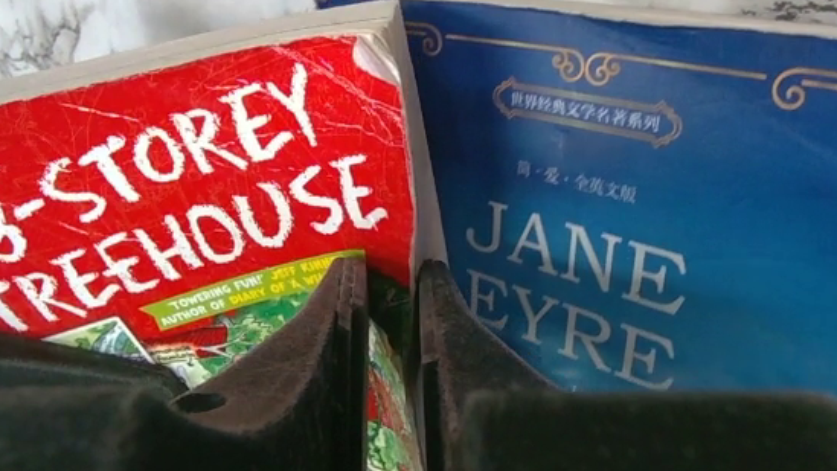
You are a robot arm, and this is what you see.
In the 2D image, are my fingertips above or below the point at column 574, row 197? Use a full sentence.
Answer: In the 2D image, the fingertips are below the point at column 574, row 197.
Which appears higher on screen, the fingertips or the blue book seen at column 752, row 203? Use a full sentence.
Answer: In the image, the blue book seen at column 752, row 203 appears higher than the fingertips.
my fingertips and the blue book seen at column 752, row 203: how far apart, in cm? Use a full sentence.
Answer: Right now, the blue book seen at column 752, row 203 is 7.4 centimetres from the gripper tips.
